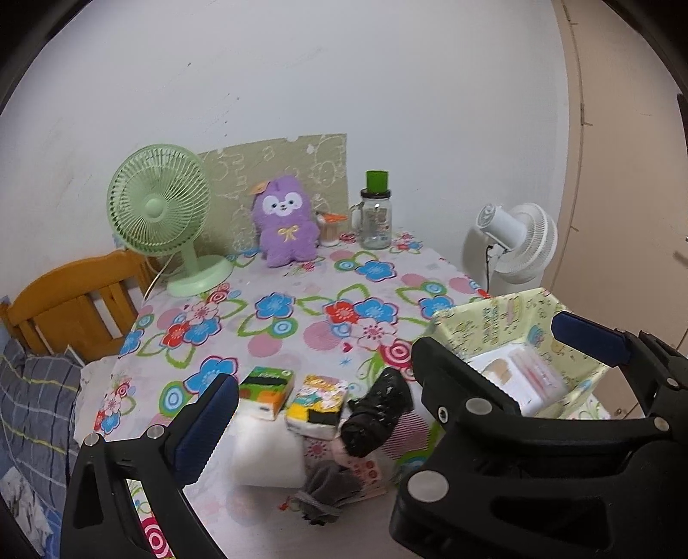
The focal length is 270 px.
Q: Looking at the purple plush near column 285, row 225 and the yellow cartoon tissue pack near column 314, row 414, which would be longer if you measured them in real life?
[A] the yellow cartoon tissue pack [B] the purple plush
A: [B] the purple plush
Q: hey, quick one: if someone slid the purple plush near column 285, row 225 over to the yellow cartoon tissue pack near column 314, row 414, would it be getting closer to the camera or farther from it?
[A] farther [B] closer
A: [B] closer
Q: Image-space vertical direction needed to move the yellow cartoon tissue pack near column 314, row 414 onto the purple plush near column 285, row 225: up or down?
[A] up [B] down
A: [A] up
